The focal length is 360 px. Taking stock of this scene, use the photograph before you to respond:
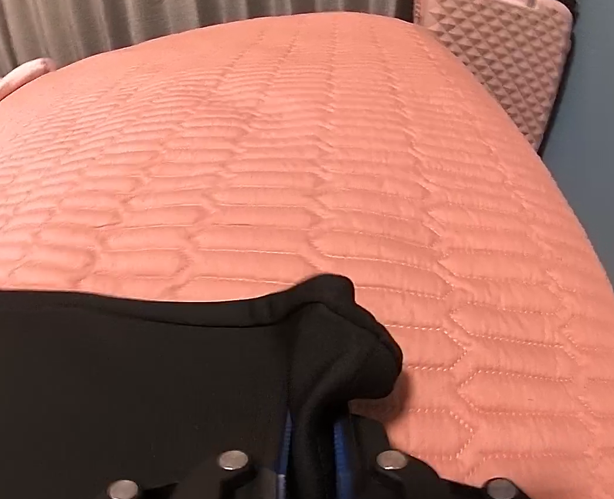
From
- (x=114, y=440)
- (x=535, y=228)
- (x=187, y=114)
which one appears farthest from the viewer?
(x=187, y=114)

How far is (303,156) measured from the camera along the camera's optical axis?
248 mm

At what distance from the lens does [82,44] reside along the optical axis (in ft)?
3.866

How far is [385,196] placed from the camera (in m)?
0.212

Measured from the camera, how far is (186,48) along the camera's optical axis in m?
0.597

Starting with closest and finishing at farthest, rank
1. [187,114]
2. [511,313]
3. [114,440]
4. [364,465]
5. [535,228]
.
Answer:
[364,465], [114,440], [511,313], [535,228], [187,114]

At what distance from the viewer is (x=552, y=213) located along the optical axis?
0.218m

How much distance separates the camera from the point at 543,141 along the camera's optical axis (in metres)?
1.071

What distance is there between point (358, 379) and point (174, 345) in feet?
0.261

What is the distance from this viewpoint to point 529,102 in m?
0.970

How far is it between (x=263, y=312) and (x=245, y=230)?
6.0 cm

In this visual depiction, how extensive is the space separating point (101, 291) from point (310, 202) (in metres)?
0.128

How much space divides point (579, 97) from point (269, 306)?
1.269 meters

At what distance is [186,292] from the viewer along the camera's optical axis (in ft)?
0.523

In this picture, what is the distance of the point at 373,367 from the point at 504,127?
319 mm

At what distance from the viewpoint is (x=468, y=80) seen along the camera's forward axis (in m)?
0.405

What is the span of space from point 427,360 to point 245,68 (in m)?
0.437

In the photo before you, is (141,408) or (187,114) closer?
(141,408)

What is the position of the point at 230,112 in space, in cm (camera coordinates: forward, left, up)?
(31.5, 7.2, 13.2)

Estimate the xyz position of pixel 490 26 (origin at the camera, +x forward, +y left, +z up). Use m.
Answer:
(0.815, -0.545, 0.708)

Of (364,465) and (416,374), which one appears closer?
(364,465)

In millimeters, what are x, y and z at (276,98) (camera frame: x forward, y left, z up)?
(339, 31, 155)

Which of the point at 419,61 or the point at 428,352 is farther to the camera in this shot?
the point at 419,61
